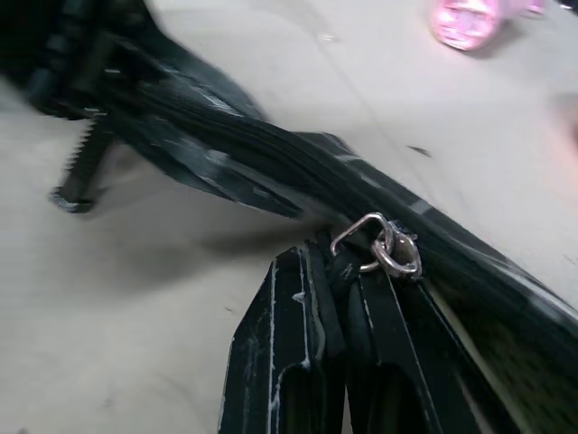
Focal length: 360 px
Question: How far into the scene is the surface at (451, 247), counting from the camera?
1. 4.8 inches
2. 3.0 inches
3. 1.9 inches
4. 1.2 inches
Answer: 2

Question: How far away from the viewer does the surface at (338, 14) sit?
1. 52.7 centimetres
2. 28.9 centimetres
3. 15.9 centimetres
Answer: 2

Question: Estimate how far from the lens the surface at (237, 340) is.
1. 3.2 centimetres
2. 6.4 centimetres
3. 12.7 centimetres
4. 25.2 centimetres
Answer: 2

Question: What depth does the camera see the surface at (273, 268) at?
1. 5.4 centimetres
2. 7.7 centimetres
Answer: 2

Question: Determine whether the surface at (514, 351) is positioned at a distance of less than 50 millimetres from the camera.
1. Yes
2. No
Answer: 2

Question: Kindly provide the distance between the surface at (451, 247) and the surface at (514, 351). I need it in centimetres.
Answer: 2.3 centimetres

